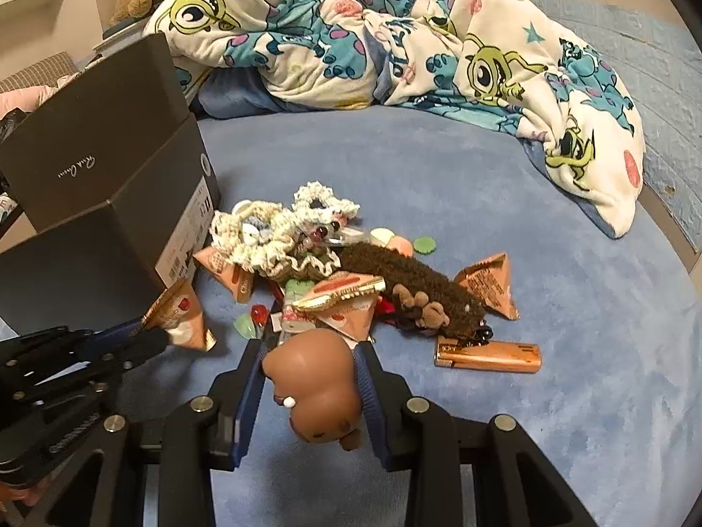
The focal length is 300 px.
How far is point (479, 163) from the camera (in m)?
0.346
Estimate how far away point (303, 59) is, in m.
0.507
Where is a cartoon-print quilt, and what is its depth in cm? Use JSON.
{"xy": [334, 25], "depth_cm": 49.8}
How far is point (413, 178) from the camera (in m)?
0.336
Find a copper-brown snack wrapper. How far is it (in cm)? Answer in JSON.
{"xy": [231, 275], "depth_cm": 24.0}
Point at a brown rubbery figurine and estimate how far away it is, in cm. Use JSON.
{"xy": [309, 369], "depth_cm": 9.8}
